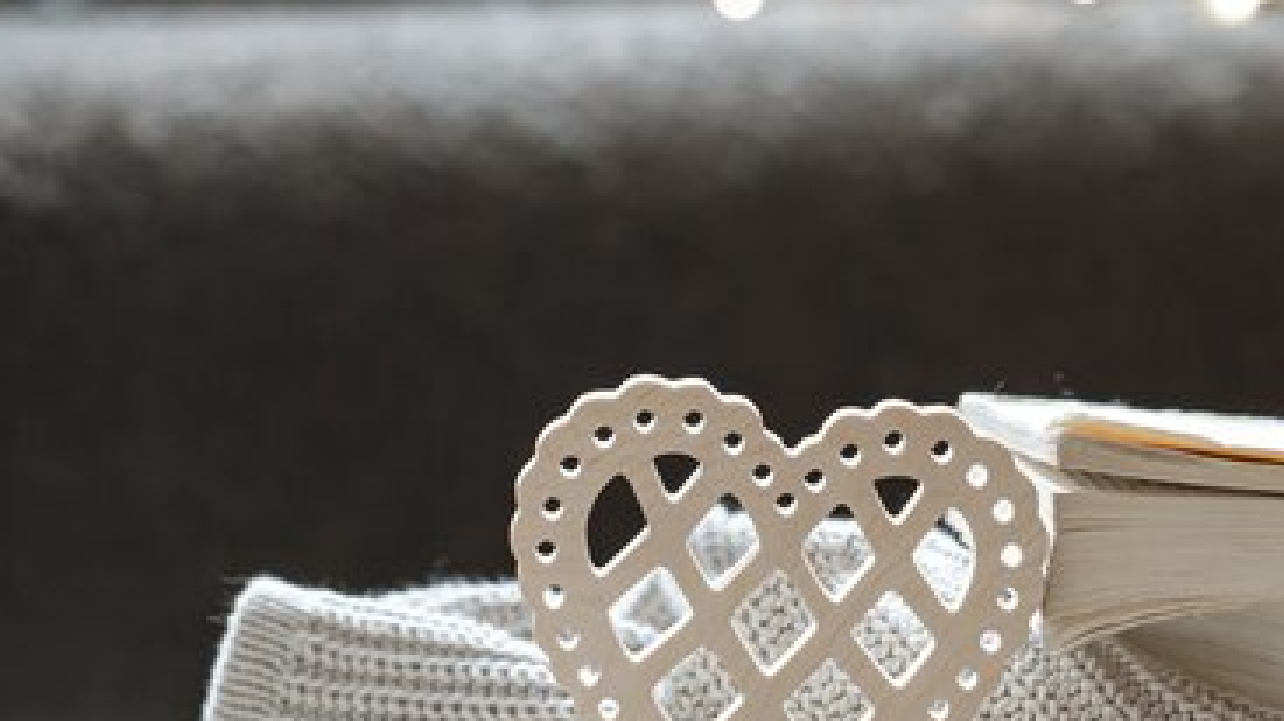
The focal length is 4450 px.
<question>nearer the camera? the surface at (593, 582) or the surface at (302, 323)
1) the surface at (302, 323)
2) the surface at (593, 582)</question>
<answer>2) the surface at (593, 582)</answer>
<question>In this image, which is closer: the surface at (236, 327) or the white wooden heart ornament?
1) the white wooden heart ornament
2) the surface at (236, 327)</question>
<answer>1) the white wooden heart ornament</answer>
<question>Give me the range from the camera to the surface at (1261, 565).
1) 436mm
2) 890mm</question>
<answer>2) 890mm</answer>
<question>Not the pixel distance, the real one: how far is the surface at (302, 323) from the white wooden heart ornament at pixel (771, 607)?
1) 598mm
2) 1732mm
3) 1018mm
4) 352mm</question>
<answer>1) 598mm</answer>
